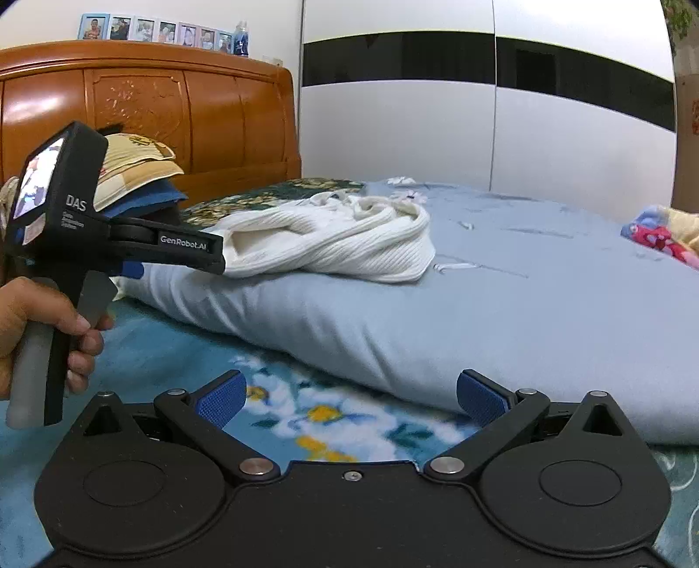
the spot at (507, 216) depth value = 699 millimeters
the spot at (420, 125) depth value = 1429 millimeters
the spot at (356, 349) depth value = 246 millimeters
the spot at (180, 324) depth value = 340 millimeters
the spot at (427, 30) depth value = 1217 millimeters
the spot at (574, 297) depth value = 318 millimeters
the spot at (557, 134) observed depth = 1184 millimeters
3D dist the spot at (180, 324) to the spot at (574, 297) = 459 millimeters
